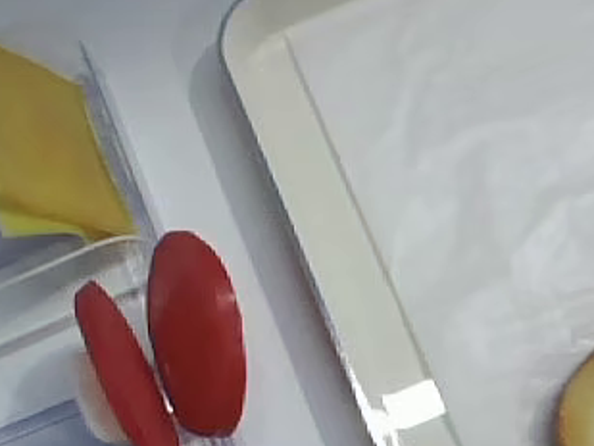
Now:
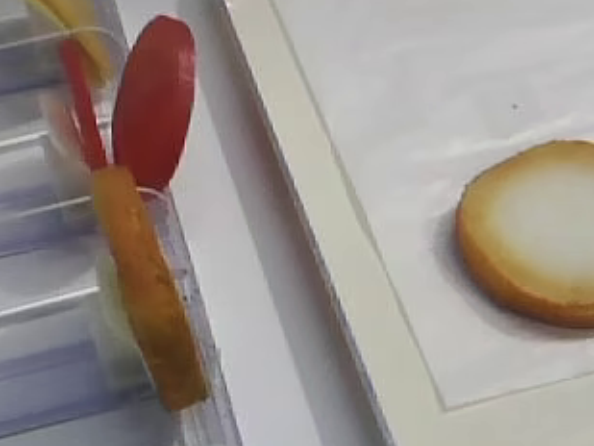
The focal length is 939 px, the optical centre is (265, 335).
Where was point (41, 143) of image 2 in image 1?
[67, 327]
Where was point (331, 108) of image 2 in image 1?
[393, 250]
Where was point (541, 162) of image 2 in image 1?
out of view
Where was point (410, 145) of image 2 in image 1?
[491, 298]
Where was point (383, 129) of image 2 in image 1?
[457, 277]
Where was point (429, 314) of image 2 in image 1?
out of view
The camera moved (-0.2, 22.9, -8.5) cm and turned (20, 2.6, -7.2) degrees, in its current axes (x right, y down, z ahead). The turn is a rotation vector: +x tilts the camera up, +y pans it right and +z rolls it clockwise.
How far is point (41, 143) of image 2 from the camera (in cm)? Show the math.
Same point in image 1: (67, 327)
Lens distortion: small
Without the rotation = (67, 327) rotated by (-20, -2.6, 7.2) degrees = (-10, 638)
Parallax in y = 638 - 143 = 495 px
Pixels from centre = 638 - 335 = 303 px
Depth = (focal length × move down - pixels from centre × move ahead) / parallax = (939 × 22.9 - 303 × (-8.5)) / 495 = (21503.1 - (-2575.5)) / 495 = 24078.6 / 495 = 48.6 cm
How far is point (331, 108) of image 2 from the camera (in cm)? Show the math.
Same point in image 1: (393, 250)
Lens distortion: small
Without the rotation = (393, 250) rotated by (-20, -2.6, 7.2) degrees = (342, 597)
Parallax in y = 597 - 108 = 489 px
Pixels from centre = 597 - 335 = 262 px
Depth = (focal length × move down - pixels from centre × move ahead) / parallax = (939 × 22.9 - 262 × (-8.5)) / 489 = (21503.1 - (-2227)) / 489 = 23730.1 / 489 = 48.5 cm
